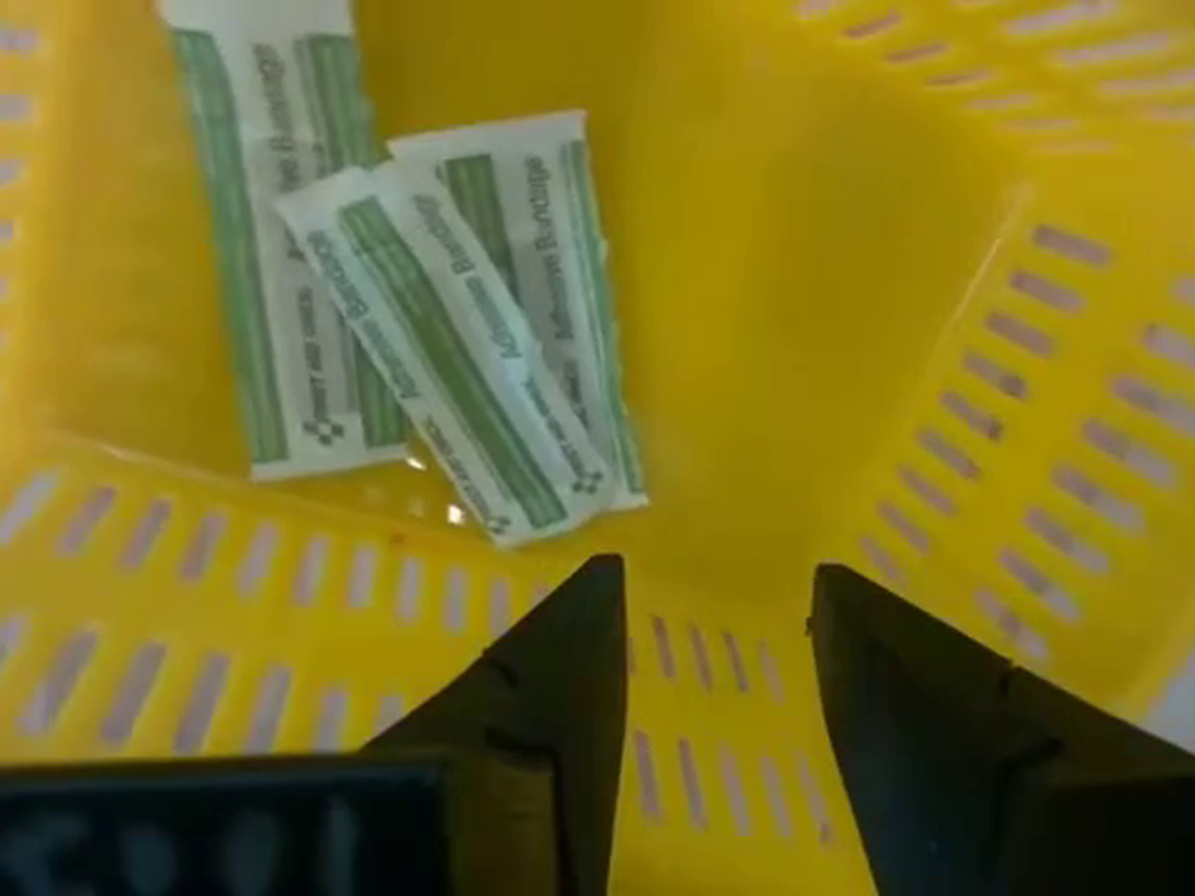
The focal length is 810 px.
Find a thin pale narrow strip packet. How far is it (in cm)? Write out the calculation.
Pixel: (419, 294)
Opposite edges: (343, 173), (571, 530)
Size in pixels = √((571 - 343)² + (530 - 173)²) = 424 px
Physical size ≈ 5.8 cm
Depth = focal length × physical size / size in pixels = 810 × 5.8 / 424 = 11.1 cm
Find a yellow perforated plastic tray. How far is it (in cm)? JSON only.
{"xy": [1029, 235], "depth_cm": 12.0}
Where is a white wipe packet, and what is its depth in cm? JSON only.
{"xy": [270, 70], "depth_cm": 9.2}
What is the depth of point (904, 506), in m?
0.130
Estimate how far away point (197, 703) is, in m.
0.087
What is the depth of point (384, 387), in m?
0.111
